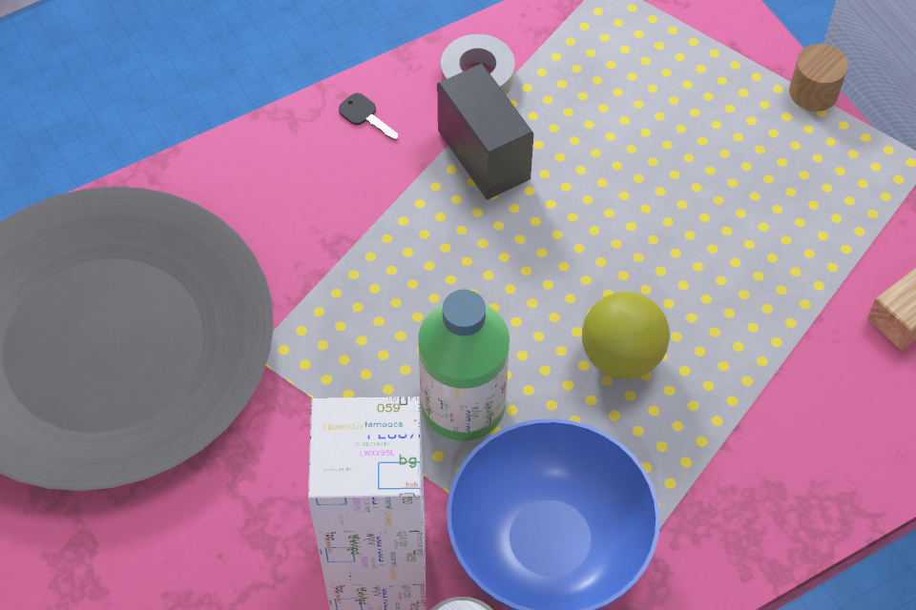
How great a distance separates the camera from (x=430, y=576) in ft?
3.785

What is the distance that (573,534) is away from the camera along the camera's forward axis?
1165 millimetres

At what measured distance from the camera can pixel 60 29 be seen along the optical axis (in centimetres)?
260.4

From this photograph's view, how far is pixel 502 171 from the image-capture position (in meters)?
1.295

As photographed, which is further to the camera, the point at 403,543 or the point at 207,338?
the point at 207,338

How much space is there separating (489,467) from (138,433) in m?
0.267

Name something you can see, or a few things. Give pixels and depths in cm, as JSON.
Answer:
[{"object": "plate", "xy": [123, 335], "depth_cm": 125.1}, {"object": "box", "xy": [368, 501], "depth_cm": 96.8}]

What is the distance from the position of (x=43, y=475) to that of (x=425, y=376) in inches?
11.42

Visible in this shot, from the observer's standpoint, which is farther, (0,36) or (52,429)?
(0,36)

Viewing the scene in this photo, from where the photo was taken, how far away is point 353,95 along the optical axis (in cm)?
137.2

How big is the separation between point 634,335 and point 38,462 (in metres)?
0.450

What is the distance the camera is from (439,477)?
1.192m

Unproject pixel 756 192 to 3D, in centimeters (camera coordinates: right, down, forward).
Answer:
(24.7, -9.4, 132.5)

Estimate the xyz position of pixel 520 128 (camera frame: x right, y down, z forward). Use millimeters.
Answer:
(50, -141, 1275)

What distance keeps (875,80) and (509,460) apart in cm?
82.0

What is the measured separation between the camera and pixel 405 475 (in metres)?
0.968

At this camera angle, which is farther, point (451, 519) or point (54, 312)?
point (54, 312)

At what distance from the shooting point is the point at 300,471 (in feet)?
3.923
